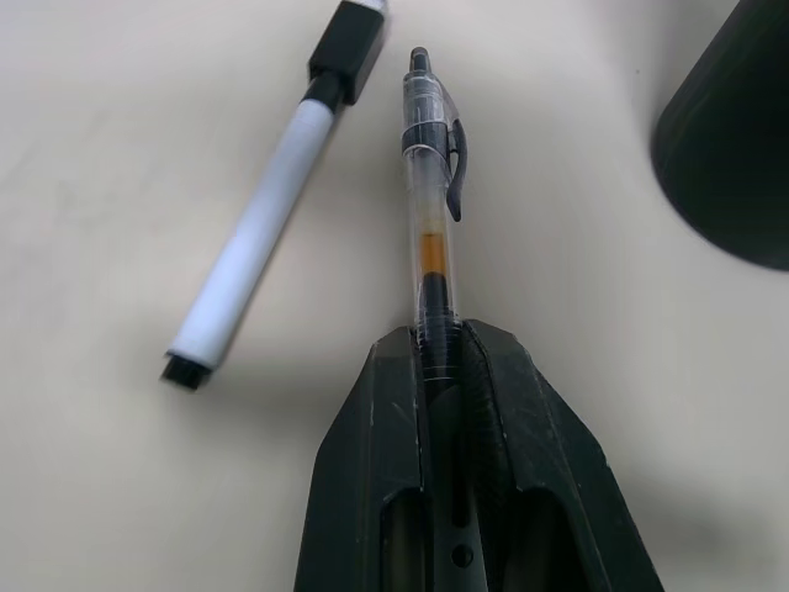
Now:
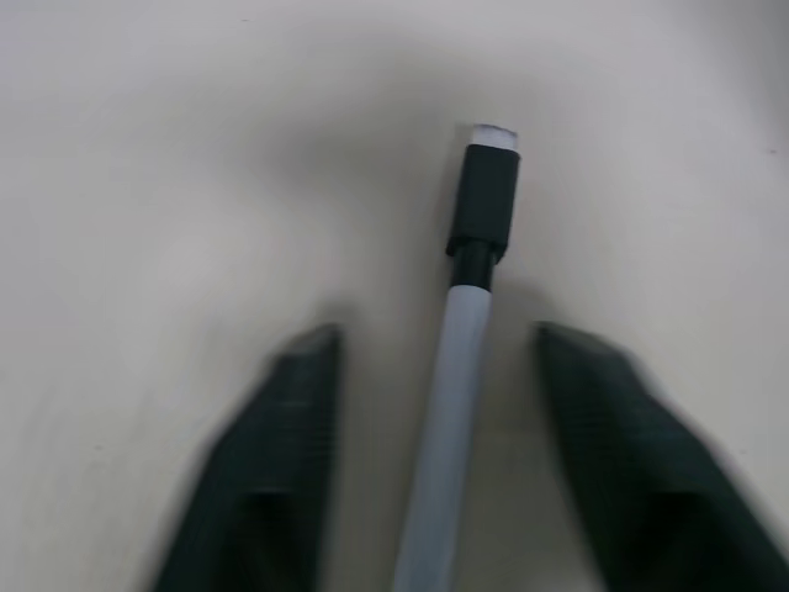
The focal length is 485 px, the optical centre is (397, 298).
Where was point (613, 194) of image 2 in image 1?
[489, 71]
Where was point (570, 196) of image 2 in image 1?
[451, 67]
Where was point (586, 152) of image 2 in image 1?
[474, 37]
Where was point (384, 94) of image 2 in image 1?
out of view
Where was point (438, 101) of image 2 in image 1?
out of view
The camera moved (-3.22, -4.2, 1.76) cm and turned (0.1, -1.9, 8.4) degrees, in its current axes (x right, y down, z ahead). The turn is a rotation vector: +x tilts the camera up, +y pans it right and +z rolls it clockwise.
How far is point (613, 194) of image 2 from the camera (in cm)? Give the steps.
Match in image 1: (489, 71)
Lens distortion: small
With the camera's turn undone = (489, 71) rotated by (-0.1, 1.9, -8.4) degrees = (471, 59)
Disparity in x = 471 - 613 = -142 px
Pixels from centre = 471 - 397 = 74 px
Depth = (focal length * move right - pixels from centre * move ahead) / disparity = (485 * (-3.22) - 74 * 1.76) / (-142) = (-1561.7 - 130.24) / (-142) = -1691.94 / (-142) = 11.9 cm
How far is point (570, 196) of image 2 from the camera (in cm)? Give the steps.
Match in image 1: (451, 67)
Lens distortion: small
With the camera's turn undone = (451, 67) rotated by (-0.1, 1.9, -8.4) degrees = (433, 61)
Disparity in x = 433 - 570 = -137 px
Pixels from centre = 433 - 397 = 36 px
Depth = (focal length * move right - pixels from centre * move ahead) / disparity = (485 * (-3.22) - 36 * 1.76) / (-137) = (-1561.7 - 63.36) / (-137) = -1625.06 / (-137) = 11.9 cm
